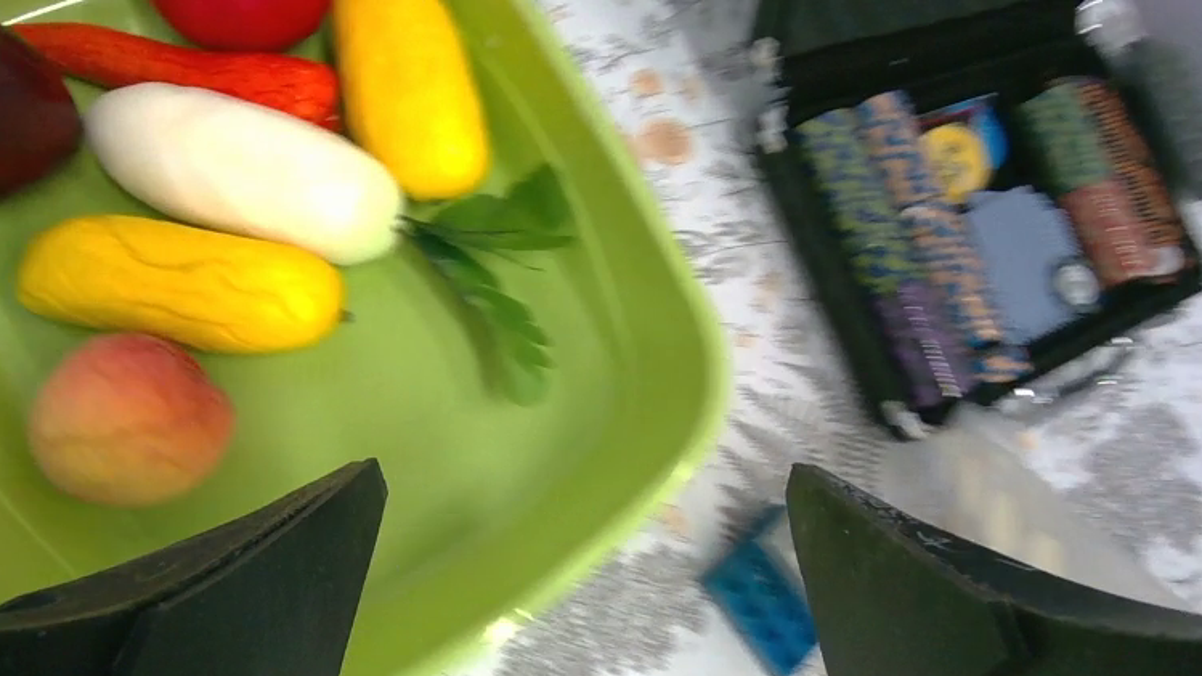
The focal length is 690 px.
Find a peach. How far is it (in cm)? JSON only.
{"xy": [132, 413], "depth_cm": 23.9}
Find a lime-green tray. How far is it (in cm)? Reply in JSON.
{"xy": [525, 482], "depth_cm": 33.4}
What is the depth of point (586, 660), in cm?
33.2
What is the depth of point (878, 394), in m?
0.385
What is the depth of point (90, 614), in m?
0.069
